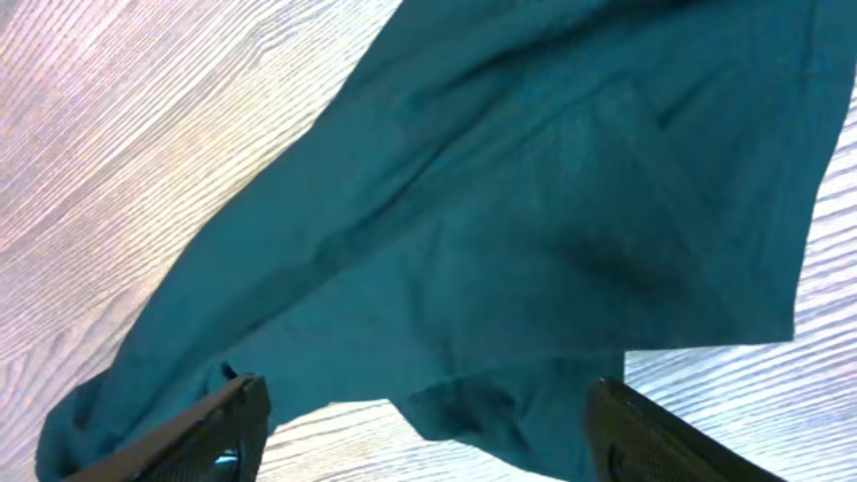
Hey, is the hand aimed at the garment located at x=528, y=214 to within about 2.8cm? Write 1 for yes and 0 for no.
0
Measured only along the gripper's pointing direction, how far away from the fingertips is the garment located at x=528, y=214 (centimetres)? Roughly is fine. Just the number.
15
